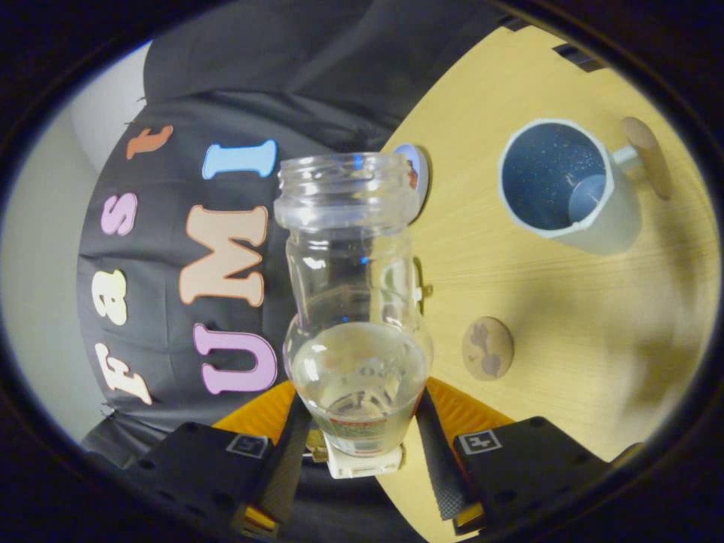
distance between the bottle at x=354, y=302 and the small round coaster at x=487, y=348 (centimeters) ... 27.1
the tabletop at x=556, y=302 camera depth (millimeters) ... 194
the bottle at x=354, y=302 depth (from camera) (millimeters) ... 77
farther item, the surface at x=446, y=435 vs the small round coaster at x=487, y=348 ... small round coaster at x=487, y=348
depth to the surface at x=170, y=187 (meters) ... 0.660
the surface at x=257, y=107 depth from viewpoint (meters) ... 0.738
